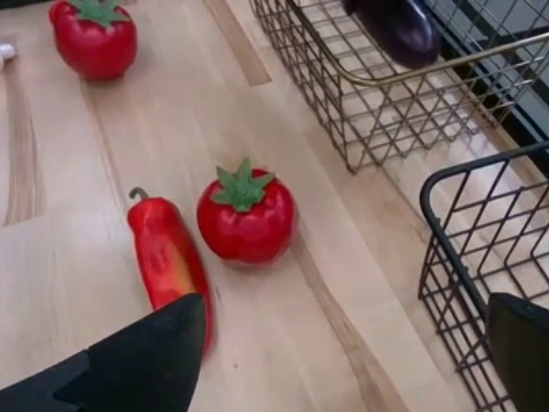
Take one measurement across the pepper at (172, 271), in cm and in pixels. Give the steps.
True size ~ 4.3 cm
Edges: (143, 281), (202, 261)
Size in the image = sqrt((202 - 143)**2 + (281 - 261)**2) = 62 px
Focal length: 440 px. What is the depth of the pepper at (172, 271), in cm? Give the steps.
Distance from the camera = focal length * true size / size in the image = 440 * 4.3 / 62 = 30.5 cm
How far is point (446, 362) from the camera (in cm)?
30.7
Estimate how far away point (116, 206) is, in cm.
35.3
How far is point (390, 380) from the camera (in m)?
0.30
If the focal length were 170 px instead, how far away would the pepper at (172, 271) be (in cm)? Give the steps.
Distance from the camera = focal length * true size / size in the image = 170 * 4.3 / 62 = 11.8 cm
